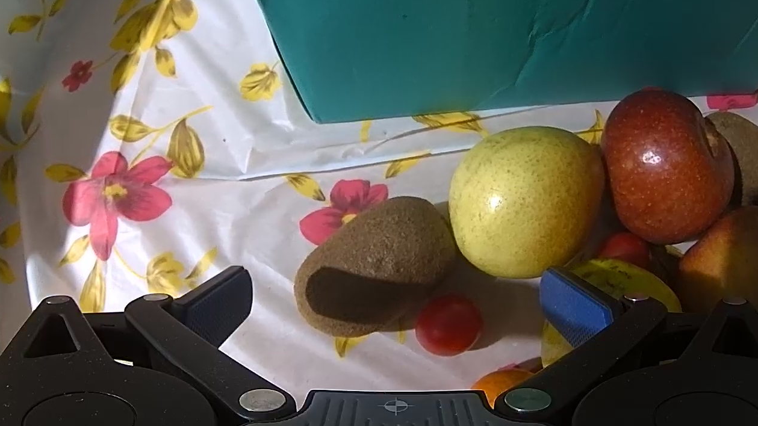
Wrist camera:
> Suppose the camera faces due south. Is the cherry tomato near (447, 323) on the east or west side of the red apple near (663, 166)?
east
> Which way does the yellow pear slide in the picture if it's pulled toward the kiwi, left or right?
left
> To grab the red apple near (663, 166) from the side while staying clear of the cherry tomato near (447, 323), approach from its left or right side, camera's view?
right
> If the photo were rotated 90 degrees counterclockwise, would the yellow pear appear above or below the reddish-yellow apple near (742, 263)?
below
> Sweeping your gaze from the left side of the picture, which of the green-yellow fruit near (627, 280) or the small orange fruit near (498, 380) would you notice later?
the green-yellow fruit
> Suppose the planner flips the frame vertically. Which side, right or left, holds the small orange fruit near (498, 380)?
right
